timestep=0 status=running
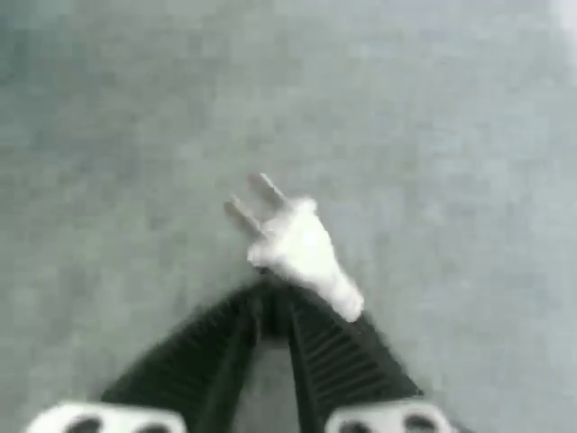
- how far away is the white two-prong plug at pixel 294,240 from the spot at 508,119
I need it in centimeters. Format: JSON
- {"result_cm": 11.4}
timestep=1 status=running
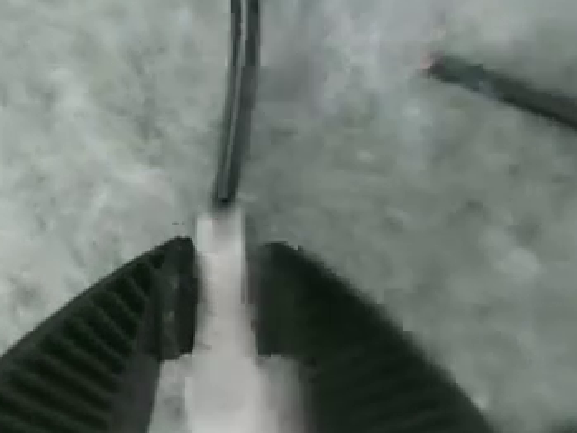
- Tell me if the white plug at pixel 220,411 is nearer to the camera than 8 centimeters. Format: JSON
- {"result": false}
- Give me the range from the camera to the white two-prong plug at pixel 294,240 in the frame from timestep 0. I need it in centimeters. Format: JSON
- {"result_cm": 11.0}
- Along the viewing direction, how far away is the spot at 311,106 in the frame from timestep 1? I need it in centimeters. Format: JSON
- {"result_cm": 12.1}
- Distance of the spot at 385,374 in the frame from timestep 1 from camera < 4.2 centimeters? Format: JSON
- {"result": false}
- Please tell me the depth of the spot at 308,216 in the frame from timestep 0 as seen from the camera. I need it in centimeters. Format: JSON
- {"result_cm": 11.2}
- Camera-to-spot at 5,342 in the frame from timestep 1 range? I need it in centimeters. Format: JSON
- {"result_cm": 13.2}
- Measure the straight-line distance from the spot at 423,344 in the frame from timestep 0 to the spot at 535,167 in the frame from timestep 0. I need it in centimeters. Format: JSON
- {"result_cm": 9.5}
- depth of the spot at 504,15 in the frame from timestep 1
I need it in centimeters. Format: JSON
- {"result_cm": 11.8}
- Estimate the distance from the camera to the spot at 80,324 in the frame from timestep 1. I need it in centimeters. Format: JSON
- {"result_cm": 10.3}
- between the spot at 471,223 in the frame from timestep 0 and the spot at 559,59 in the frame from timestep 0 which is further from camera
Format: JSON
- {"result": "spot at 559,59 in the frame from timestep 0"}
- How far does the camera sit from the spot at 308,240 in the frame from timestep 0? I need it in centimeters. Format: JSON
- {"result_cm": 11.2}
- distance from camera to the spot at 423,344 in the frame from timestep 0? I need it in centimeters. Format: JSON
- {"result_cm": 13.9}
